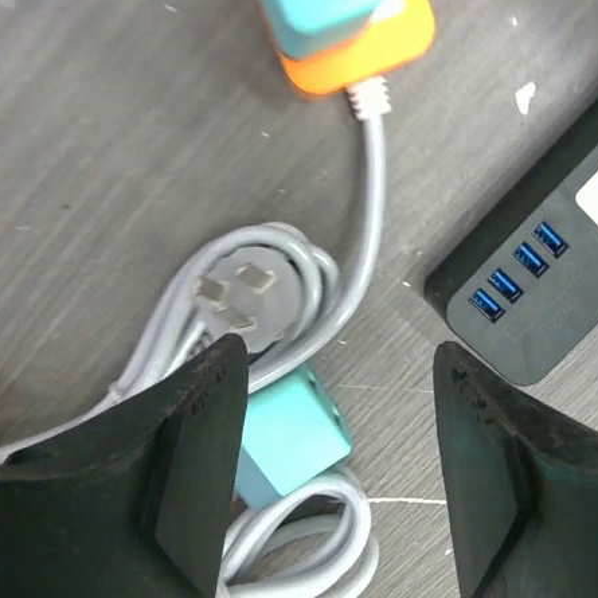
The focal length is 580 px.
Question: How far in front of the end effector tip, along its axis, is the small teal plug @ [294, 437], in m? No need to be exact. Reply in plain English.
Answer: The gripper's remaining advance to be level with the small teal plug @ [294, 437] is 0.01 m.

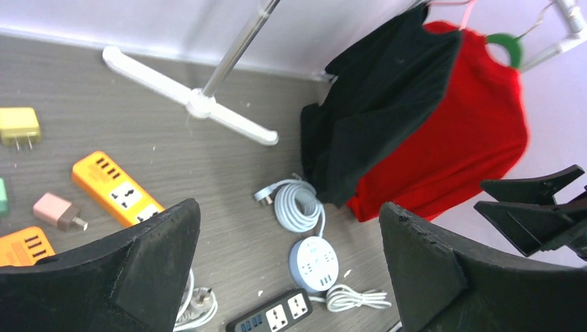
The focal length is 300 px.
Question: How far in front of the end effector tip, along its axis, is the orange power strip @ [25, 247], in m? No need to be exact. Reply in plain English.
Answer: The gripper's remaining advance to be level with the orange power strip @ [25, 247] is 0.07 m.

